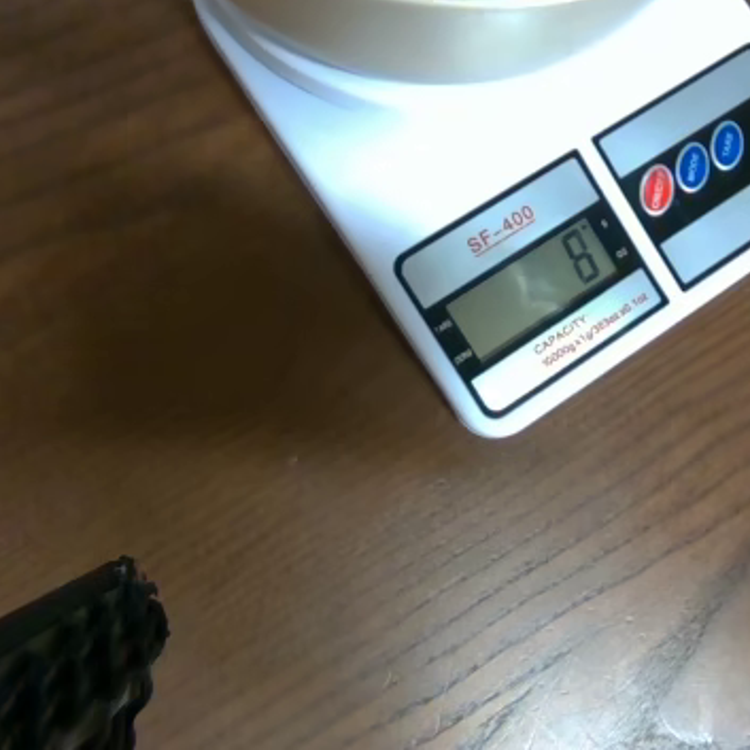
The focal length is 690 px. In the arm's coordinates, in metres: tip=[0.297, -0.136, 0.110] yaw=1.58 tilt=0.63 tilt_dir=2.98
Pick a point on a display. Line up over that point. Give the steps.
Display: pixel (530, 283)
Spot straight below the gripper: (423, 542)
Error right in the picture ≈ 0.030 m
Error up in the picture ≈ 0.076 m
Picture right, in the arm's axes = (cos(yaw), sin(yaw)) = (cos(1.58), sin(1.58)) = (-0.009, 1.000)
Picture up, in the arm's axes = (-sin(yaw), cos(yaw)) = (-1.000, -0.009)
Move = error right × picture right + error up × picture up = 0.030 × (-0.009, 1.000) + 0.076 × (-1.000, -0.009) = (-0.076, 0.029) m
Goal = tip + move = (0.297, -0.136) + (-0.076, 0.029) = (0.221, -0.107) m
Distance to move = √((-0.076)² + 0.029²) = 0.081 m
Already lined up (within 0.02 m)? 0.081 ≥ 0.02, so no
